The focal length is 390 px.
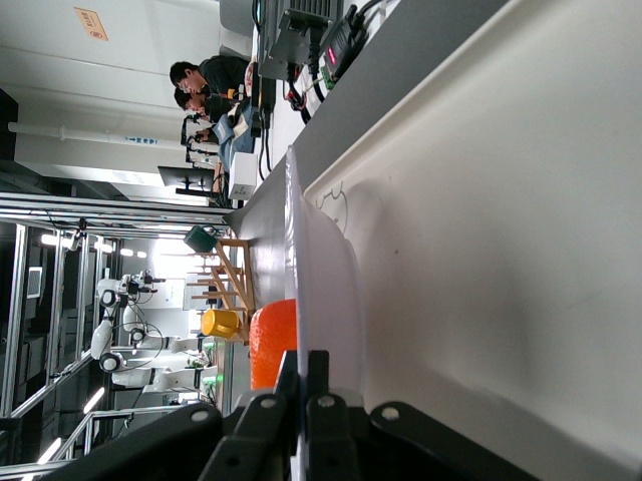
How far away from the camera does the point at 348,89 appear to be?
0.348 metres

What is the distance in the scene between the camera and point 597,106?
0.117m

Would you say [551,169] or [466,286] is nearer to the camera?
[551,169]

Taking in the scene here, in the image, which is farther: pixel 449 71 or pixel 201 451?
pixel 449 71

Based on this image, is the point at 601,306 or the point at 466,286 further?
the point at 466,286

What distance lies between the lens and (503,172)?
153mm

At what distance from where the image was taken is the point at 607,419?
0.108 metres

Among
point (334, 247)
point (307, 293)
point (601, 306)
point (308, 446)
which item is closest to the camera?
point (308, 446)

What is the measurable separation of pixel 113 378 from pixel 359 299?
8.836 ft

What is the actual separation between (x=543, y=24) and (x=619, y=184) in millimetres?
69

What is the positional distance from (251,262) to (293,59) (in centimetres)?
59.7

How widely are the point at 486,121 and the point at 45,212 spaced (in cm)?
211.2

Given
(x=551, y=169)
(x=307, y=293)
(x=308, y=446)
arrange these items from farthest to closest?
(x=307, y=293) → (x=551, y=169) → (x=308, y=446)

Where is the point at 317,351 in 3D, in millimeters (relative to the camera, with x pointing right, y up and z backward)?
(-3, -44, -157)

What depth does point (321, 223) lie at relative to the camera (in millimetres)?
195

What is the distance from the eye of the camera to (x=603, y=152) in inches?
4.49

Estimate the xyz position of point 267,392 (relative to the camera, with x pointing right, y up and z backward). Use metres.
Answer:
(-0.020, -0.052, -0.134)

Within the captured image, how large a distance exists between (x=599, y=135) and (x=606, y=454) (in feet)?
0.301

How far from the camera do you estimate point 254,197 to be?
1018 mm

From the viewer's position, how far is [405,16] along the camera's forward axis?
248mm

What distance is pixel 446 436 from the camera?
0.099 m

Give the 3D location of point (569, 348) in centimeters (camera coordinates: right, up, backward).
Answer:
(7.7, -3.3, -12.0)

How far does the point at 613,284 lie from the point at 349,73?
296mm
